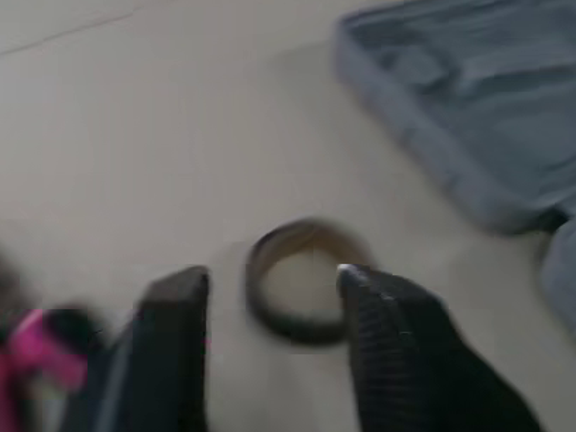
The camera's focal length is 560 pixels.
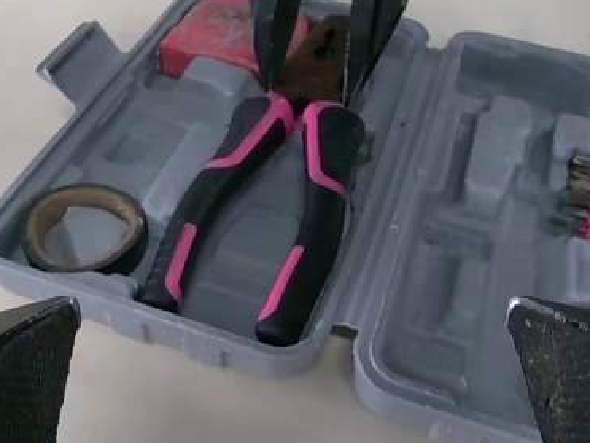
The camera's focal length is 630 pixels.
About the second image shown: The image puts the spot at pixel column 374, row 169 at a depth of 9.7 inches.
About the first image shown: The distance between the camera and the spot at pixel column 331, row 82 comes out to 9.8 inches.
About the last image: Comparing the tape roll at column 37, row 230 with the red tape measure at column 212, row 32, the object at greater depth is the red tape measure.
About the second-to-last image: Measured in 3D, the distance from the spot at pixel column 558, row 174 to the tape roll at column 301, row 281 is 4.0 inches.
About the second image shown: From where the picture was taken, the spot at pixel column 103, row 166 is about 9.5 inches away.
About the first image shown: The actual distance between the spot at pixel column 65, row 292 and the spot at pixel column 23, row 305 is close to 0.5 inches.
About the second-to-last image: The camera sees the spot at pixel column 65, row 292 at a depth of 6.6 inches.
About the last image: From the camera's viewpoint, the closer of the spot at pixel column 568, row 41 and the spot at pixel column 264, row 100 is the spot at pixel column 264, row 100.
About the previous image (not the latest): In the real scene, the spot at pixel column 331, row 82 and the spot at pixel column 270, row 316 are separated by 4.9 inches, point to point.
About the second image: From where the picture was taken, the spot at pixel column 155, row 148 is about 9.9 inches away.
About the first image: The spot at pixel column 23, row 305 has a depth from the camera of 6.3 inches.
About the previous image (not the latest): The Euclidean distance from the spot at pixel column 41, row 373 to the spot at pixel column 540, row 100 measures 8.5 inches.
